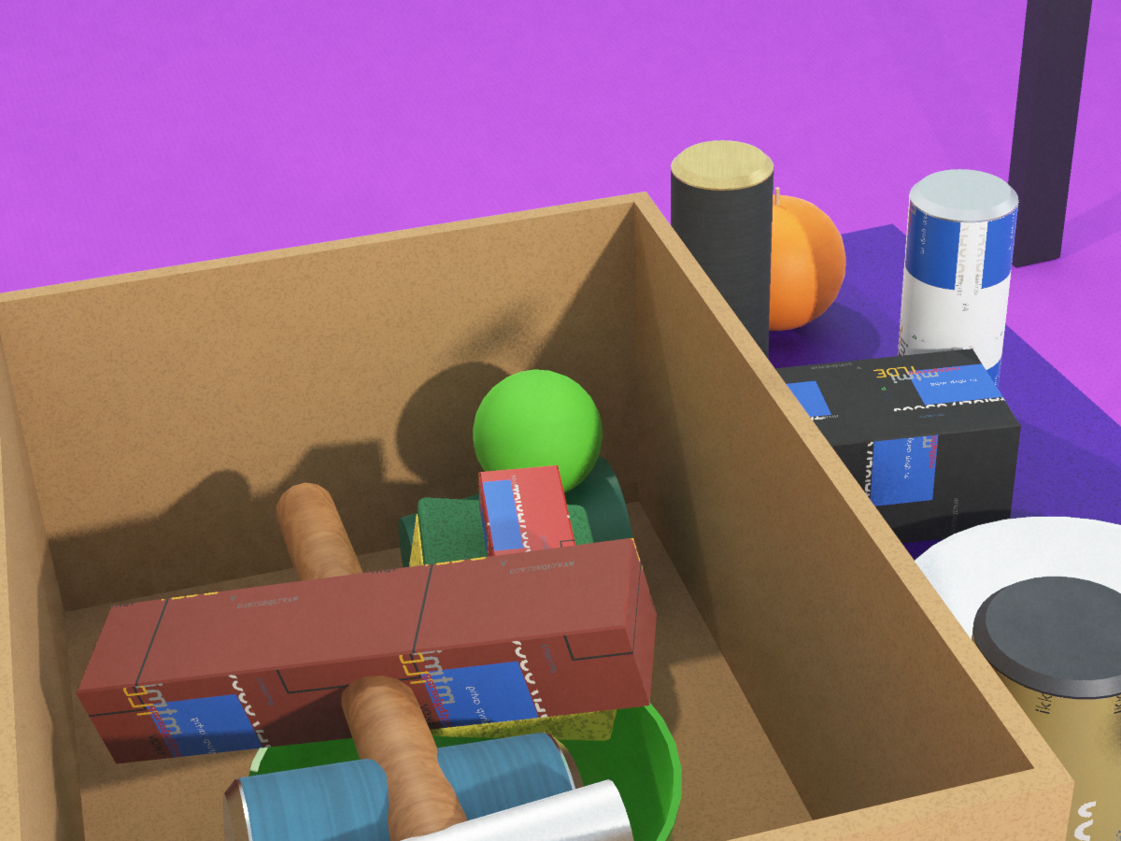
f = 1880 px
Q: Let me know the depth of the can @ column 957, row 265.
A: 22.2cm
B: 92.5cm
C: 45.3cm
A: B: 92.5cm
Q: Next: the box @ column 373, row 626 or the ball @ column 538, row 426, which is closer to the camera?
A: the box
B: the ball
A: A: the box
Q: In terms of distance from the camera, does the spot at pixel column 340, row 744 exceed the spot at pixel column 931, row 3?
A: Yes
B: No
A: B: No
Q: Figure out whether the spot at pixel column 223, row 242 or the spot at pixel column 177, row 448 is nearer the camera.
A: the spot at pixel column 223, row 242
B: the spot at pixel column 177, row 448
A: B: the spot at pixel column 177, row 448
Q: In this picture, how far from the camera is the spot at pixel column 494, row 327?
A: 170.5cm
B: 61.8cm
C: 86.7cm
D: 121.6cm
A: C: 86.7cm
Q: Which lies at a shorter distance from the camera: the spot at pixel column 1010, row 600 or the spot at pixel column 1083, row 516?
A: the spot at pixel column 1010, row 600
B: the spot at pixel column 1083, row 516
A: A: the spot at pixel column 1010, row 600
